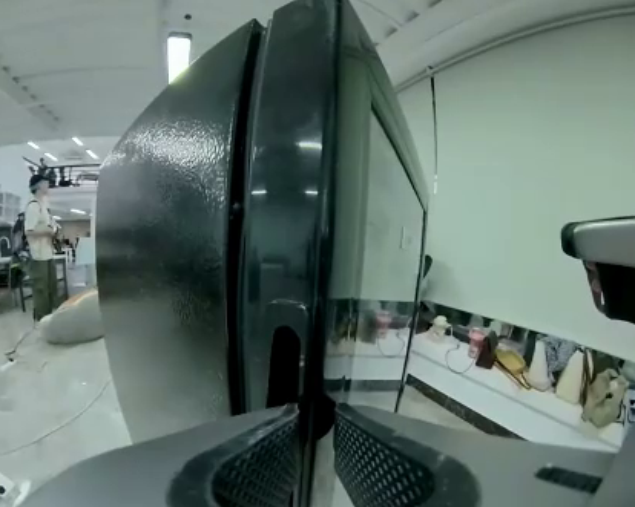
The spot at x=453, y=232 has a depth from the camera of 60in.
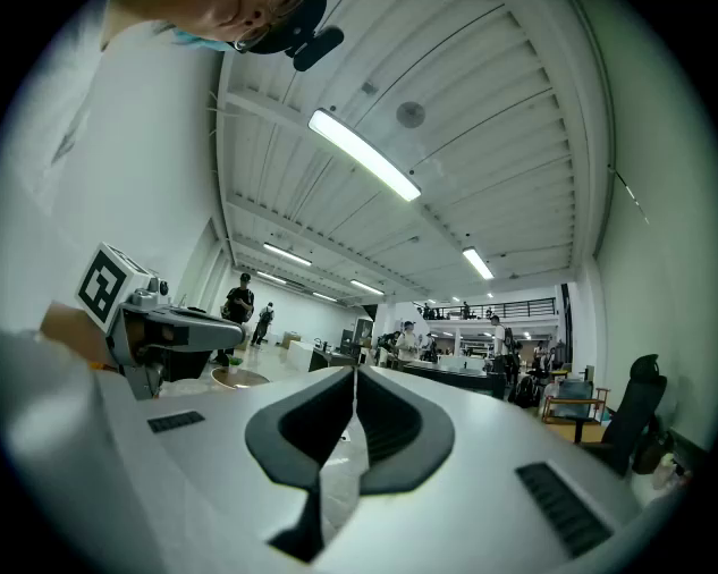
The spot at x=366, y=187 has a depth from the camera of 77in.
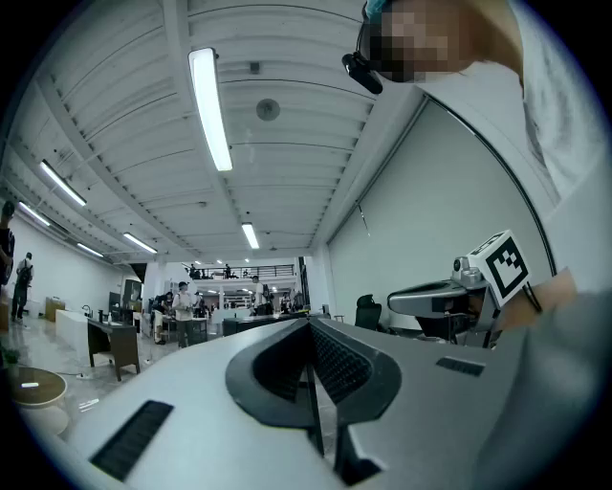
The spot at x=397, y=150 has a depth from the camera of 53in.
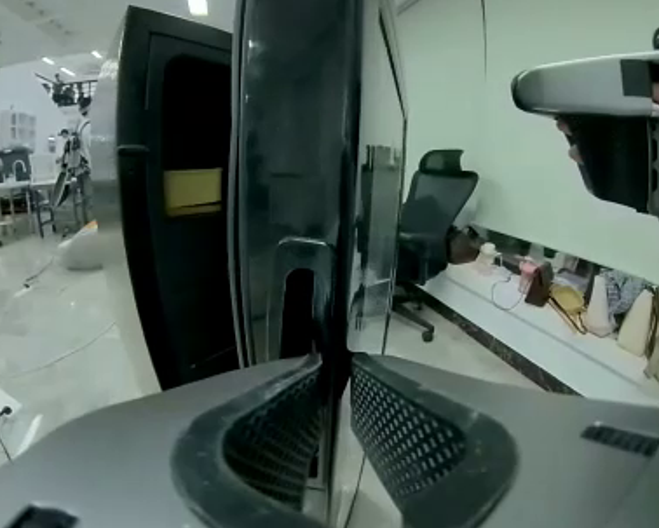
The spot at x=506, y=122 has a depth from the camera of 48in.
